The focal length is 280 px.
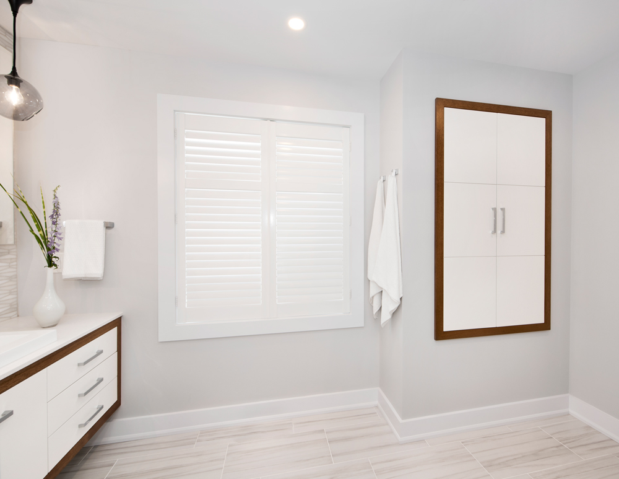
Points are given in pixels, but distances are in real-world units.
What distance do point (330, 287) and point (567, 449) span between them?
5.79 feet

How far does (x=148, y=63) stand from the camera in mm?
1833

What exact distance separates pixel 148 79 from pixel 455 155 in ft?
6.83

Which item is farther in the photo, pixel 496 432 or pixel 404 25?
pixel 496 432

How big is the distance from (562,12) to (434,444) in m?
2.61

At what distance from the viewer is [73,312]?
1.76m

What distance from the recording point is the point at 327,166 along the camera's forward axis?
210 cm

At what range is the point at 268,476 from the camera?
154 cm

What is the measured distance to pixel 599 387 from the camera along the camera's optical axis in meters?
1.93

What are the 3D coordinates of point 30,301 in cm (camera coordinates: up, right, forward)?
(-37, -169, 170)

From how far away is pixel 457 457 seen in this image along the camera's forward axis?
1.69 metres

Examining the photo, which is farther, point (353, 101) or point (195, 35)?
point (353, 101)

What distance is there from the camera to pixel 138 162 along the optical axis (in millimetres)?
1835

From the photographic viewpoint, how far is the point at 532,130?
1994 millimetres

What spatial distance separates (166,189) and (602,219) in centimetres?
295

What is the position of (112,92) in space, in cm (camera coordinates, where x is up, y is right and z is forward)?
(95, -126, 180)

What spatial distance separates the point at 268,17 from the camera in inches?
60.6

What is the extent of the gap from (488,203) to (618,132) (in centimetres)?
91

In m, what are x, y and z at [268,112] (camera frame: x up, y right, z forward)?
(0.90, -0.29, 1.98)

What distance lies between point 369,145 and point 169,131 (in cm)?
142

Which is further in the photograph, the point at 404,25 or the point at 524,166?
the point at 524,166
